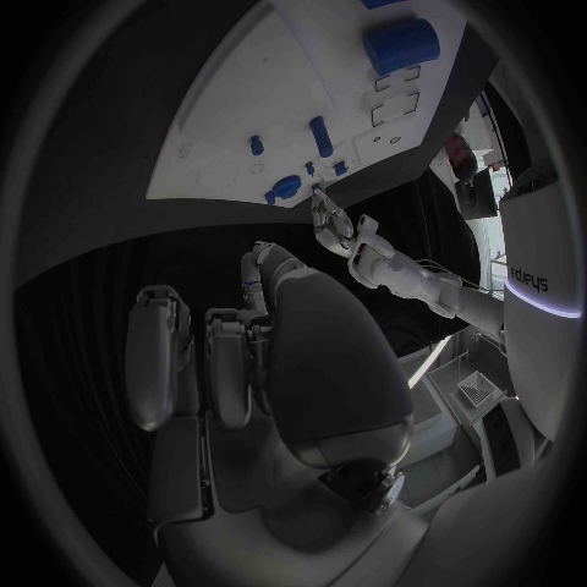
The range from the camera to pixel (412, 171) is 45 cm.
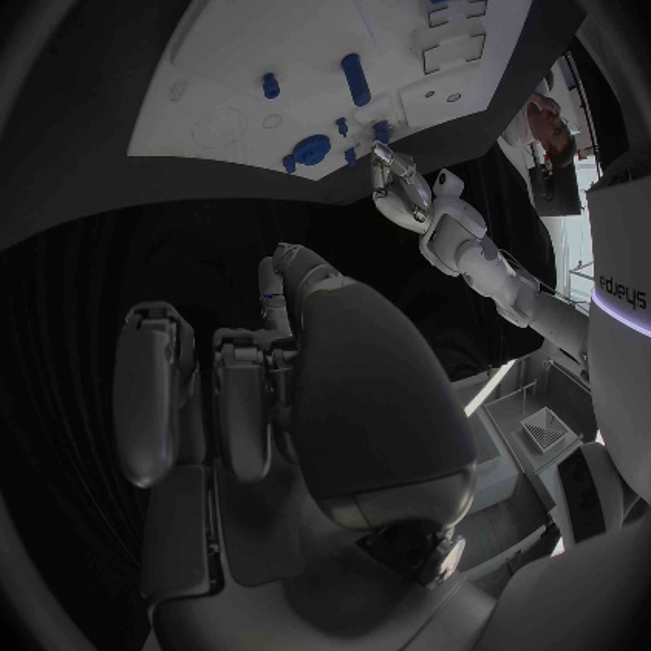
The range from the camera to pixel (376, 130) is 26 cm.
